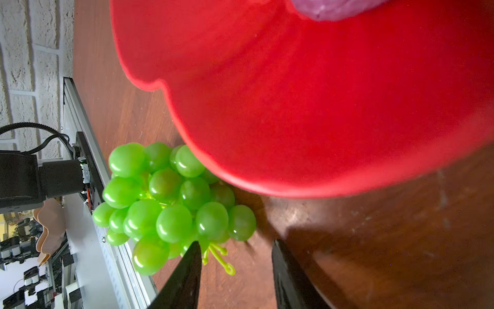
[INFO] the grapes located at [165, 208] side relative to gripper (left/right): Left
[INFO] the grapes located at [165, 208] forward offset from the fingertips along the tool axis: 0.007 m
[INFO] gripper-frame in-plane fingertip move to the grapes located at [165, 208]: 0.036 m left, 0.021 m up
